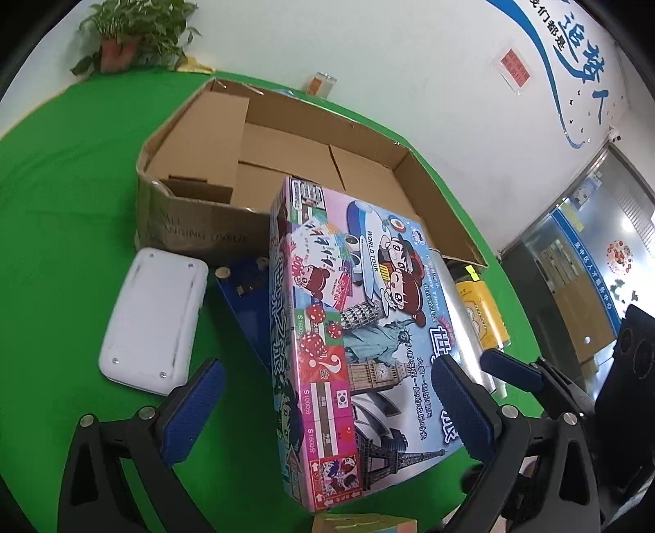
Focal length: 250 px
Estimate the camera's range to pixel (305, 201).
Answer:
About 15.4 cm from the camera.
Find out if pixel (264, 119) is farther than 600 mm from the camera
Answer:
no
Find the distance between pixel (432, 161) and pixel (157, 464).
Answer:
Around 149.5 cm, point to point.
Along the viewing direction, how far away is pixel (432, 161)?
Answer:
About 119.2 cm from the camera.
